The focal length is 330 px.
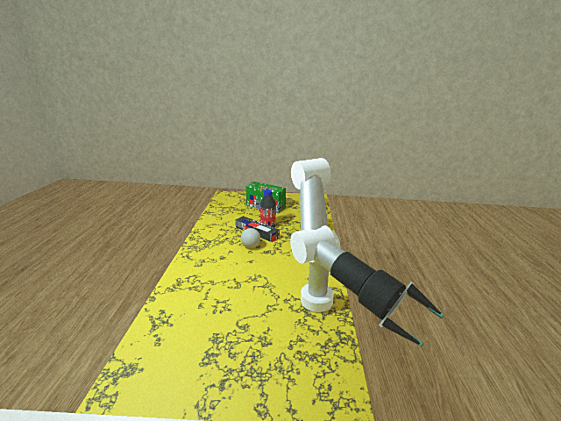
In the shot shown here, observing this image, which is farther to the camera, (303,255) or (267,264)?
(267,264)

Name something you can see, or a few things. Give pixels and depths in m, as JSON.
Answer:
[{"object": "ball", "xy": [250, 238], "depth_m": 1.074}, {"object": "box", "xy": [258, 194], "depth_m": 1.382}, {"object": "bottle", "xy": [268, 209], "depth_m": 1.201}]

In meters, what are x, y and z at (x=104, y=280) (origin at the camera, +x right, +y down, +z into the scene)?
(-1.230, 0.488, 2.289)

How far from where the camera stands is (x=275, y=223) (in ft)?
4.105

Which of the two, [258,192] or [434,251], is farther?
[434,251]

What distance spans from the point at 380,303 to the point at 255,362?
31.2 centimetres

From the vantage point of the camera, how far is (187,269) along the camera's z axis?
99.4cm

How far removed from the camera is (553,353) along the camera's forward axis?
1749mm

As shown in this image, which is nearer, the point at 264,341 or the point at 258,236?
the point at 264,341

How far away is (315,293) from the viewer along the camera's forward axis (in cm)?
82.5

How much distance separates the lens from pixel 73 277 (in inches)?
91.08

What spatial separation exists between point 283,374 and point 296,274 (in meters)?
0.343

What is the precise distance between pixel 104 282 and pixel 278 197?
1617 mm

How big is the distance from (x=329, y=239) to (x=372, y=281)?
0.427 ft

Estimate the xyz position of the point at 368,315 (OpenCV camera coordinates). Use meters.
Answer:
(0.538, 0.640, 1.997)

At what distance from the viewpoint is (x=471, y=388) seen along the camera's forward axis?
1.555m

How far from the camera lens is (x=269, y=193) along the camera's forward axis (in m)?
1.192

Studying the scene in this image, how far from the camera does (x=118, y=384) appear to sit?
0.640 meters
